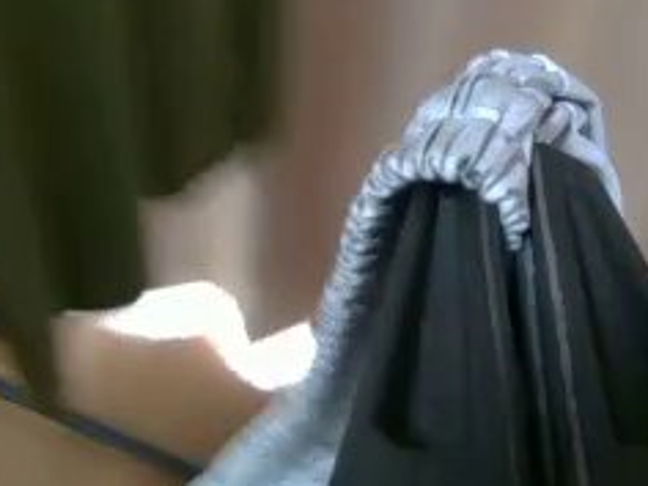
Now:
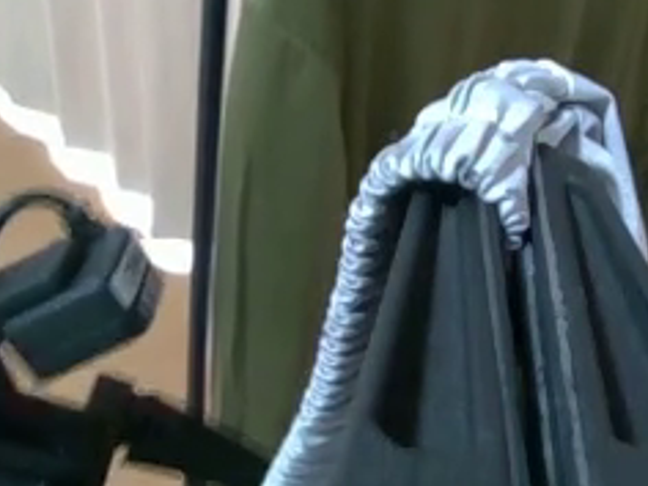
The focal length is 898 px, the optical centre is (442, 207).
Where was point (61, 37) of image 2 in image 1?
out of view
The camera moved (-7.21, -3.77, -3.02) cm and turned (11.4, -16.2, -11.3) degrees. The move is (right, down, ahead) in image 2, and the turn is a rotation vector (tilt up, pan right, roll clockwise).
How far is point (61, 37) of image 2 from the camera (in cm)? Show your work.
Same point in image 1: out of view, so can't triangulate
Estimated depth ≈ 115.8 cm
